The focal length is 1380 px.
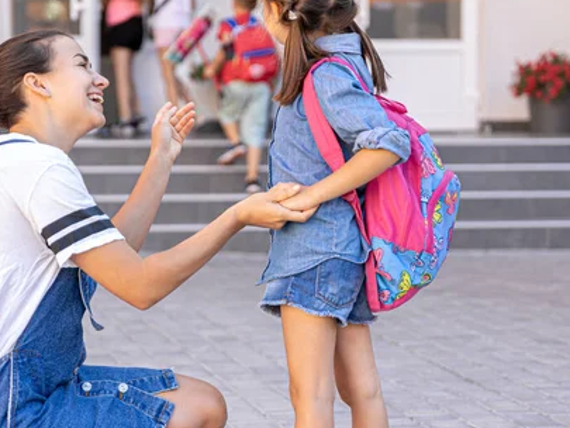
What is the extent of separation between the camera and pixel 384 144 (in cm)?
322

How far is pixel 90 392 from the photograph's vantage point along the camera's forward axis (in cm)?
335

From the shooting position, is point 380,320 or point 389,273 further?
point 380,320

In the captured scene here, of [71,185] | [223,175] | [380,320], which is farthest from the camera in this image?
[223,175]

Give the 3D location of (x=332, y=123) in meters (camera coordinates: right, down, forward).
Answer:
(0.11, -0.22, 3.32)

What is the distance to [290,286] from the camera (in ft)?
11.1

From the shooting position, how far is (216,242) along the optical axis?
3.20 metres

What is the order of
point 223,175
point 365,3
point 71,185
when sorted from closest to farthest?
point 71,185, point 223,175, point 365,3

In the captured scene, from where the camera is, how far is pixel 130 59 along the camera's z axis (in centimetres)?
1202

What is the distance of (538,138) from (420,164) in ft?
26.6

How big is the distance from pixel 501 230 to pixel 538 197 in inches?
19.6

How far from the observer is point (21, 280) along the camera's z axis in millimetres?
3195

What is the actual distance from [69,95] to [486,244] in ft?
23.8

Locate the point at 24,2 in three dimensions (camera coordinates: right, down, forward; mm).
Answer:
(-2349, -1911, 12450)

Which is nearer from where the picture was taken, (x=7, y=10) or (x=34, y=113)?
(x=34, y=113)

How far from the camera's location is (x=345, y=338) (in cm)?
353

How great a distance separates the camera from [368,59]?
3.50 metres

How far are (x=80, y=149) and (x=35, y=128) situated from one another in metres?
7.46

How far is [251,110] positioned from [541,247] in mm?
2423

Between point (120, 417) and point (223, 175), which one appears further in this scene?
point (223, 175)

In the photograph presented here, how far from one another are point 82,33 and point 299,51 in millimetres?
9052

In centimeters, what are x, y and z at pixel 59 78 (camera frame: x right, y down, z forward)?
(-54, -33, 333)

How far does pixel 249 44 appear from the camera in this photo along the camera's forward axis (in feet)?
34.7
